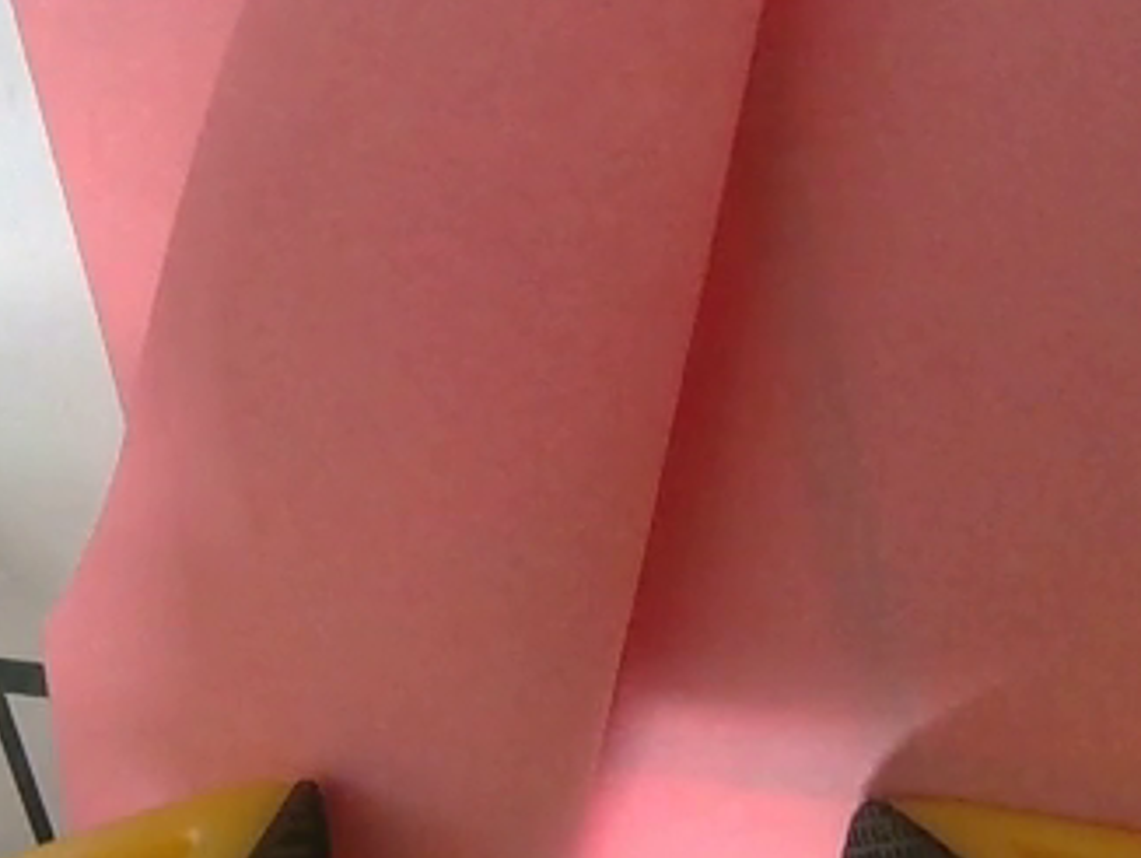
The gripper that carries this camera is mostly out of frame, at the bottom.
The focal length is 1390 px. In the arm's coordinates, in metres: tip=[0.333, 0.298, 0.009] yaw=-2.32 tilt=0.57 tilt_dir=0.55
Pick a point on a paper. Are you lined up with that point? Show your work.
Paper: pixel (1041, 180)
Spot straight below the gripper: (613, 844)
Error right in the picture ≈ 0.025 m
Error up in the picture ≈ 0.048 m
Picture right, in the arm's axes = (cos(yaw), sin(yaw)) = (cos(-2.32), sin(-2.32)) = (-0.681, -0.732)
Picture up, in the arm's axes = (-sin(yaw), cos(yaw)) = (0.732, -0.681)
Move = error right · picture right + error up · picture up = 0.025 · (-0.681, -0.732) + 0.048 · (0.732, -0.681) = (0.018, -0.051) m
Target = tip + move = (0.333, 0.298) + (0.018, -0.051) = (0.351, 0.247) m
Length of the move = √(0.018² + (-0.051)²) = 0.054 m
Lined up (within 0.02 m)? 0.054 ≥ 0.02, so no
